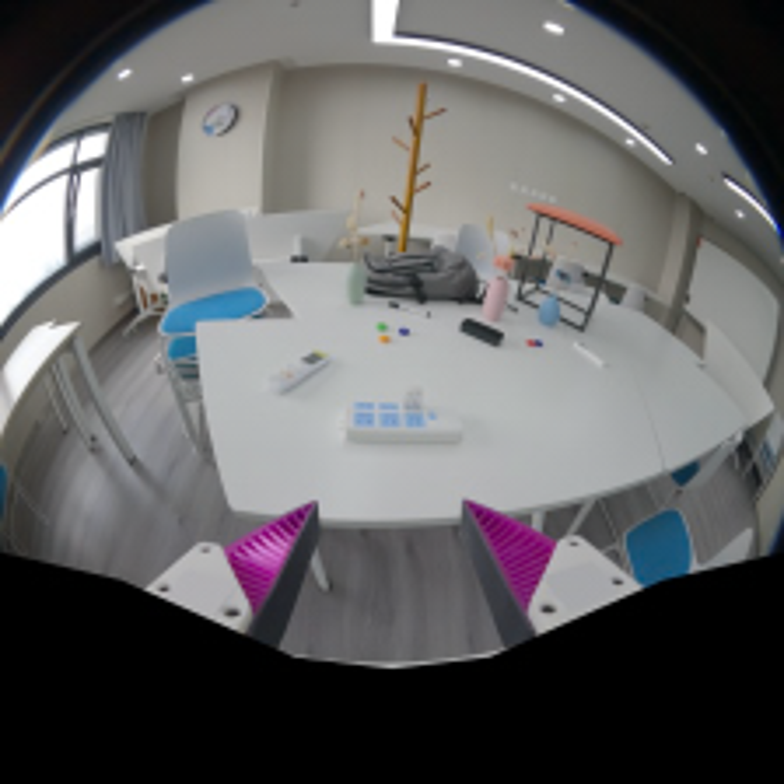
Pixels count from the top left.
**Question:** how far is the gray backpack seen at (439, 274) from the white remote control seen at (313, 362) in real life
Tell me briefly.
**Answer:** 0.631 metres or so.

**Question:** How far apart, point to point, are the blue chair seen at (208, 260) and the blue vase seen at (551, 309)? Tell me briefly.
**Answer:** Estimated: 1.474 metres.

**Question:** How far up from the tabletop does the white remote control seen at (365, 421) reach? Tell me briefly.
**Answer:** It stands 0.034 metres high.

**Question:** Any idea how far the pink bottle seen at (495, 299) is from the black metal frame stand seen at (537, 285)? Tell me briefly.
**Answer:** It comes to 0.669 metres.

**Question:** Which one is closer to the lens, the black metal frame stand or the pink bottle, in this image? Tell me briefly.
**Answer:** The pink bottle sits closer.

